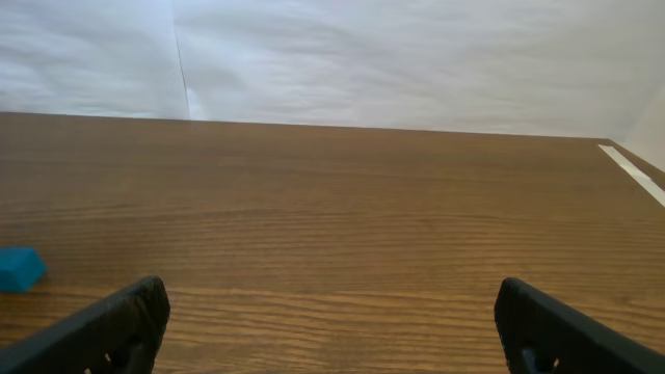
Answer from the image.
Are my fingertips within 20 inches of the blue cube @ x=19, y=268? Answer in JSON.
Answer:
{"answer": true}
